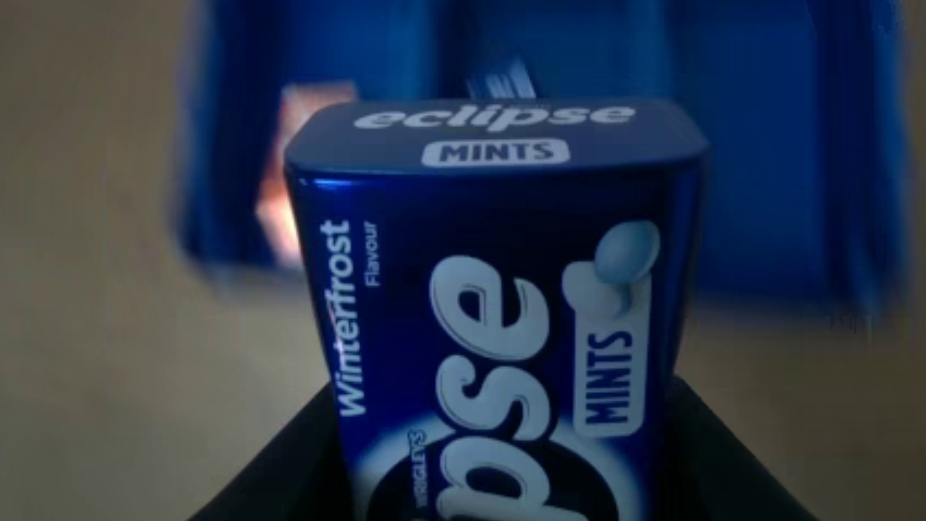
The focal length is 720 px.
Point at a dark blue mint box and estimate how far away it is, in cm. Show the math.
Position in the image: (497, 216)
Edge pixels: (319, 321), (680, 321)
Apparent span = 680 - 319 = 361 px
Physical span ≈ 3.4 cm
Depth = focal length · physical span / apparent span = 720 · 3.4 / 361 = 6.8 cm
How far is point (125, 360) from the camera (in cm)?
37.0
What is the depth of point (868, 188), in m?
0.292
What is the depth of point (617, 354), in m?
0.067
